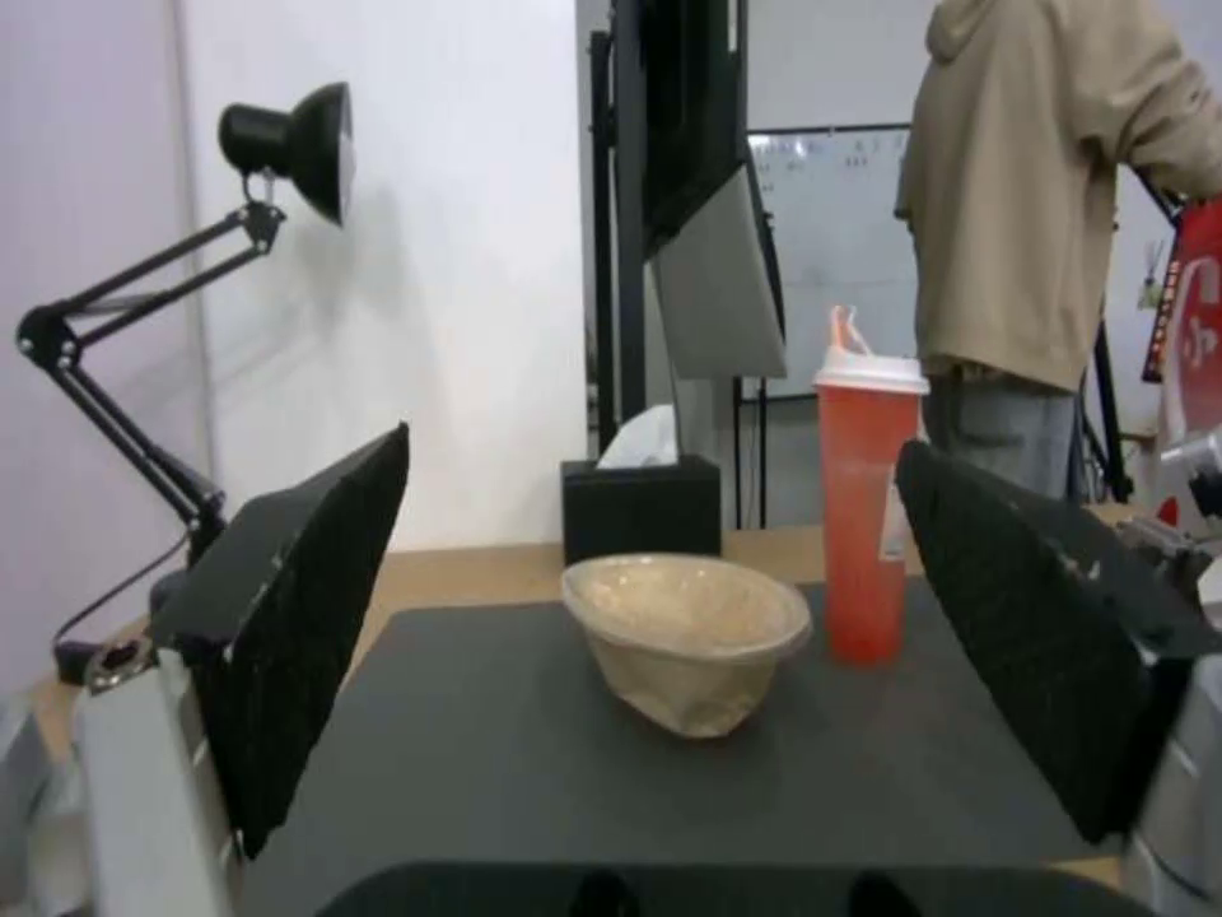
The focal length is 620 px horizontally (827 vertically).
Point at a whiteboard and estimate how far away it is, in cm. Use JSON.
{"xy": [829, 180], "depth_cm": 275.5}
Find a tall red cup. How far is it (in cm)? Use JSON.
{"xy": [867, 392], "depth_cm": 48.3}
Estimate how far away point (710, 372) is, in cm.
205.3
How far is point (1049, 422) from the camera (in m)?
1.275
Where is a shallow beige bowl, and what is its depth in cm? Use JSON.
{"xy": [707, 609], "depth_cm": 51.4}
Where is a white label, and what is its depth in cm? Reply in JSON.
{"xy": [892, 539], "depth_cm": 49.8}
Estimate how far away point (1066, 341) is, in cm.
121.9
